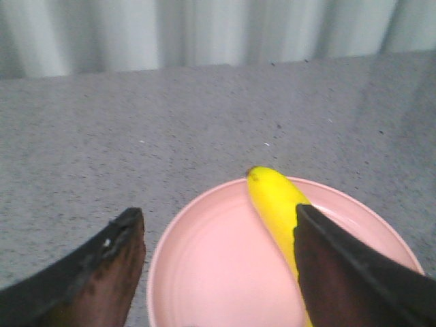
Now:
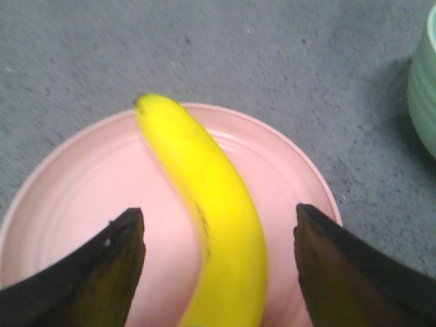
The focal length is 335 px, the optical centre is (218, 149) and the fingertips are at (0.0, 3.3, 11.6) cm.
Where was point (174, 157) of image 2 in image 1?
[284, 216]
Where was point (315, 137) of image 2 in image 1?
[398, 216]
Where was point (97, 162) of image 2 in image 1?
[213, 219]
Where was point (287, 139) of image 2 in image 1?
[374, 213]
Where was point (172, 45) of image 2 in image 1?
[265, 130]
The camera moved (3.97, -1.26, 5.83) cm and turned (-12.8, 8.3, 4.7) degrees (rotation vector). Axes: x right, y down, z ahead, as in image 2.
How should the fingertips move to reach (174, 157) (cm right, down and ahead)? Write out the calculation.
Same point in image 1: (284, 216)
Lens distortion: small
Without the rotation = (284, 216) rotated by (12.8, -8.3, -4.7) degrees = (236, 136)
Shift in x = 236 - 174 = 62 px
Pixels from centre = 236 - 218 = 18 px
Depth = (focal length * move right - pixels from centre * move ahead) / shift = (335 * 3.97 - 18 * 5.83) / 62 = (1329.95 - 104.94) / 62 = 1225.01 / 62 = 19.8 cm
Right of the camera = (x - centre x) * depth / focal length = (174 - 218) * 19.8 / 335 = -2.6 cm
Down from the camera = (y - centre y) * depth / focal length = (157 - 149) * 19.8 / 335 = 0.5 cm
Offset = (right, down, depth) - fingertips = (-2.6, 0.5, 19.8) - (0.0, 3.3, 11.6) = (-2.6, -2.8, 8.2) cm
Between the fingers? no
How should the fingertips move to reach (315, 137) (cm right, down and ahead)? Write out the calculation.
Same point in image 1: (398, 216)
Lens distortion: small, but the parallax is too slight for a reliable depth
Estimated depth: about 28.4 cm
Right of the camera = (x - centre x) * depth / focal length = (315 - 218) * 28.4 / 335 = 8.2 cm
Down from the camera = (y - centre y) * depth / focal length = (137 - 149) * 28.4 / 335 = -1.0 cm
Offset = (right, down, depth) - fingertips = (8.2, -1.0, 28.4) - (0.0, 3.3, 11.6) = (8.2, -4.3, 16.8) cm
Between the fingers? no
